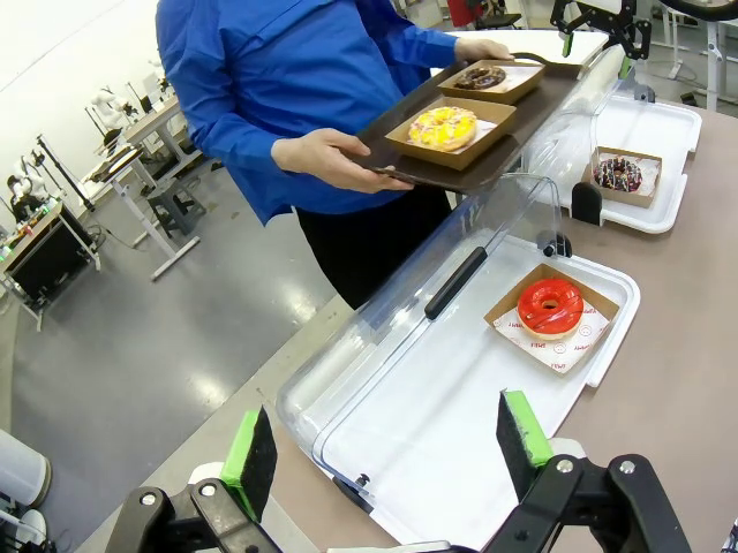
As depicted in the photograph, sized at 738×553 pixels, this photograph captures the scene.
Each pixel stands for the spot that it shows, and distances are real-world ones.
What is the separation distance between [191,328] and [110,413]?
2.465 feet

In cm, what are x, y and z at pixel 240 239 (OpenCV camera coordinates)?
(-90.2, -29.8, 285.1)

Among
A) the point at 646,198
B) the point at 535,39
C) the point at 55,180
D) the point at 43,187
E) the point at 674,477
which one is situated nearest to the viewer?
the point at 674,477

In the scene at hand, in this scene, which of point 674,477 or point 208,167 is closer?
point 674,477

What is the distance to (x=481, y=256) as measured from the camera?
16.03 inches

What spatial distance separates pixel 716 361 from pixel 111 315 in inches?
136.88

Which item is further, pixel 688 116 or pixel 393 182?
pixel 688 116

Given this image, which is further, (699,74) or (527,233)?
(699,74)

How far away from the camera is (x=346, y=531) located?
44.6 centimetres

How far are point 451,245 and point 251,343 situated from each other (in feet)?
5.915

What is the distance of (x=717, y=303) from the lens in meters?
0.443

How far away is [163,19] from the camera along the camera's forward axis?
0.536 m

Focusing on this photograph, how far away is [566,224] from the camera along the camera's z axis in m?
0.654

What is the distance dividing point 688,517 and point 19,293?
5330mm

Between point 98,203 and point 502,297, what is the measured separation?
6202 mm

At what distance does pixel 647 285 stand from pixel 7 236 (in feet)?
19.281

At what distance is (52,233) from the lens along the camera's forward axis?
3425mm

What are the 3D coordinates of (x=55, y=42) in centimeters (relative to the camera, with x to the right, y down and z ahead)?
(-379.1, -290.7, 340.3)

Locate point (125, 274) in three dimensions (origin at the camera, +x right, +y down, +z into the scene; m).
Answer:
(-2.114, -0.054, 3.210)

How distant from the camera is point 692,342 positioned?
43.1 cm

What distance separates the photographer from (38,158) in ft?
12.024

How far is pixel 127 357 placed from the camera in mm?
2387

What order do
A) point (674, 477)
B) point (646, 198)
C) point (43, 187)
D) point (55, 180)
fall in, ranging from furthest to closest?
point (55, 180) → point (43, 187) → point (646, 198) → point (674, 477)
